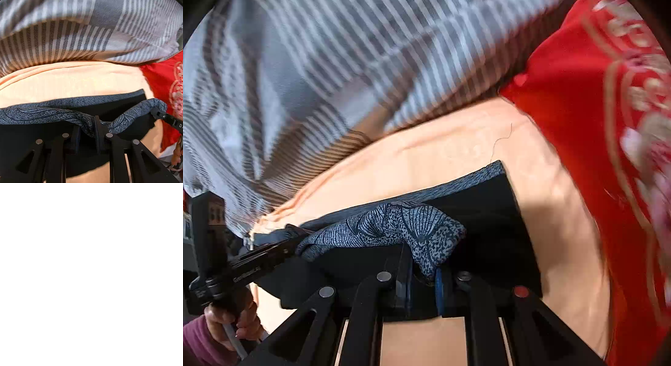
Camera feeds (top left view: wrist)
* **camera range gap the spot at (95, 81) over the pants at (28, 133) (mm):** 93
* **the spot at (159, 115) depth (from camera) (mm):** 140
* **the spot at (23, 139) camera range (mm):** 95
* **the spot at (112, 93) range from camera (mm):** 205
